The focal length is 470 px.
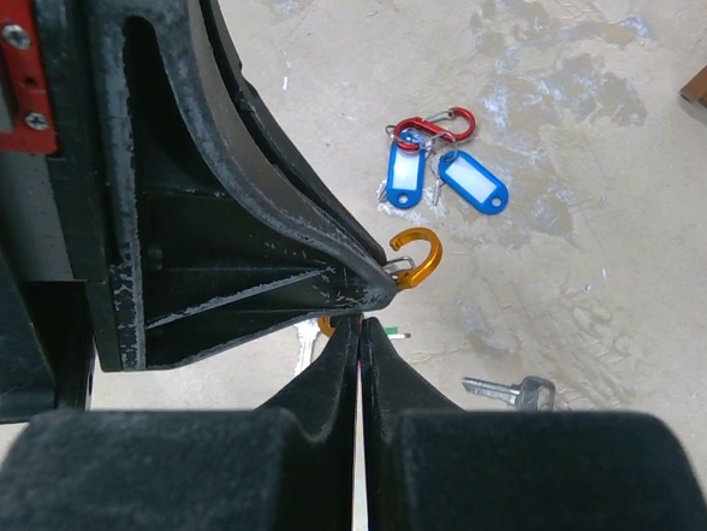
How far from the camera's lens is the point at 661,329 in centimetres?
26.4

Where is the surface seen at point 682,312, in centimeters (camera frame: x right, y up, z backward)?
(18.9, -2.7, -26.4)

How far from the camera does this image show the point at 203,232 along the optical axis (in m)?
0.107

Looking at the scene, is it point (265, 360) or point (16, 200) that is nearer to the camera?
point (16, 200)

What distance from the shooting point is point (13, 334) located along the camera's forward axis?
82 millimetres

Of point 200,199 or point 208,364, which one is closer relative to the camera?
point 200,199

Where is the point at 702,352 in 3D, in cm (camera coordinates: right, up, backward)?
(19.7, -4.9, -25.9)

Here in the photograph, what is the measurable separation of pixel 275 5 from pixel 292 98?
0.233 feet

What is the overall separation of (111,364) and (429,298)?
0.198 m

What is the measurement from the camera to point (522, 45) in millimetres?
301

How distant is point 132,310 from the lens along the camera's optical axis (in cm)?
9.8

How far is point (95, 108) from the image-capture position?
62 mm

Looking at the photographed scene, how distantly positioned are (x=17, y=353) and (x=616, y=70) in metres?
0.334

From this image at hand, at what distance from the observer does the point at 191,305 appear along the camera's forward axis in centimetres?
11.2

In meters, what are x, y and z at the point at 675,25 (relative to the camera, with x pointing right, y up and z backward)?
(0.201, 0.149, -0.291)

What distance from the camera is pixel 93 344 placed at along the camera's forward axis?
4.34 inches

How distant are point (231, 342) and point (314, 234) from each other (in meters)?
0.043

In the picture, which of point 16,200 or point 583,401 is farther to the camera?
point 583,401

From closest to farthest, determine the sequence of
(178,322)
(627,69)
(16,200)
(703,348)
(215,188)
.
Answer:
1. (16,200)
2. (215,188)
3. (178,322)
4. (703,348)
5. (627,69)

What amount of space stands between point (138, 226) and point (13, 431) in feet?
1.010

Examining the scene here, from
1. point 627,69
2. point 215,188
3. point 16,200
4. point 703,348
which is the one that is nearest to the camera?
point 16,200

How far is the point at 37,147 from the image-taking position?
0.058 metres

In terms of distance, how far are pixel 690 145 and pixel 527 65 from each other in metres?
0.109
